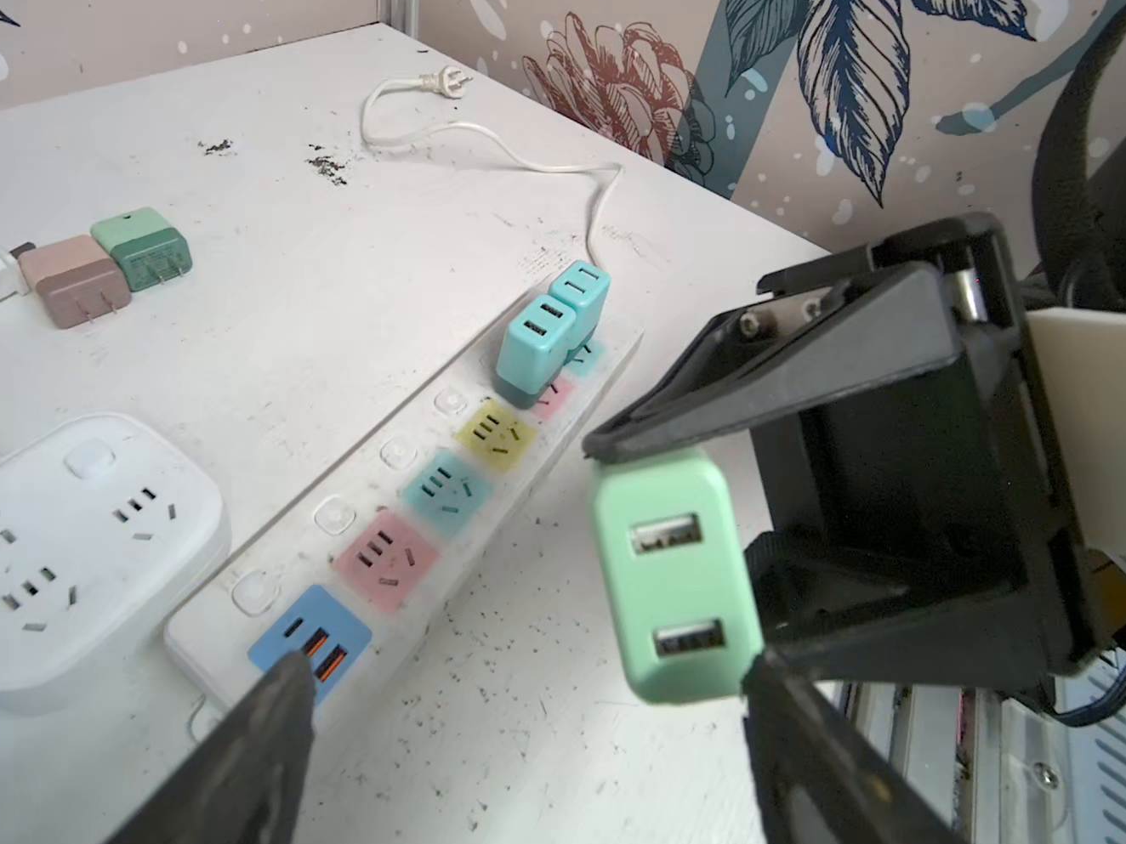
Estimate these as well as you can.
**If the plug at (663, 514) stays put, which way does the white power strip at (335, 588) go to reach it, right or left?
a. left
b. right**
b. right

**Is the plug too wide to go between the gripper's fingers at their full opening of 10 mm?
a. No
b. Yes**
b. Yes

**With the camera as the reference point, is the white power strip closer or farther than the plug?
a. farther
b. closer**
a. farther

